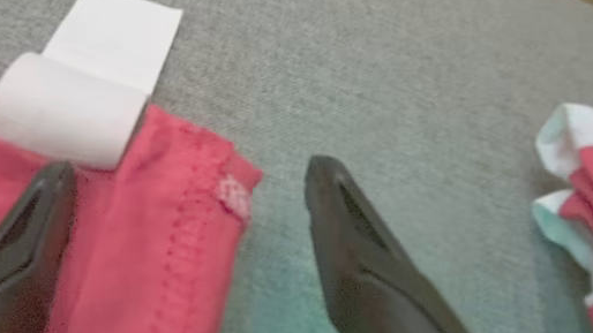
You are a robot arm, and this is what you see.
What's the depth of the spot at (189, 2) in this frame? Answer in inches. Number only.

6.1

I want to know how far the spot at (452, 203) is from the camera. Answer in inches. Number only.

6.0

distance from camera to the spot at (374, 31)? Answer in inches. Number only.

7.1

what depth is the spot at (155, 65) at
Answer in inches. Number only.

5.3

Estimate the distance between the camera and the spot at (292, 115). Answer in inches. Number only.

5.8

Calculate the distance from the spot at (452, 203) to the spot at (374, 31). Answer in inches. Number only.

2.4

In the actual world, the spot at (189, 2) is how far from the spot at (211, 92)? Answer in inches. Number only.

1.3

